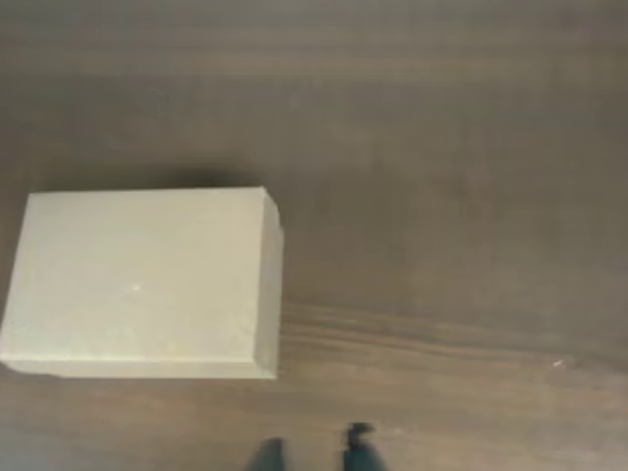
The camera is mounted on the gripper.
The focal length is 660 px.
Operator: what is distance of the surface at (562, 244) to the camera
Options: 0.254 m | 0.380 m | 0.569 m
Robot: 0.569 m
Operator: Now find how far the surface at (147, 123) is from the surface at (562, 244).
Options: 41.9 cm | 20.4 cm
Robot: 41.9 cm
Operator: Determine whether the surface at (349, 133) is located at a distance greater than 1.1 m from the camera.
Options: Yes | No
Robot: No
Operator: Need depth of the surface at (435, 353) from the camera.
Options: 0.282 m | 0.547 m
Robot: 0.547 m
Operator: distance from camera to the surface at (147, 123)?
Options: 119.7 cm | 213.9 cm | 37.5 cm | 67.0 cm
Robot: 67.0 cm
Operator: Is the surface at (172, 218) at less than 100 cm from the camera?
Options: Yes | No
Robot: Yes
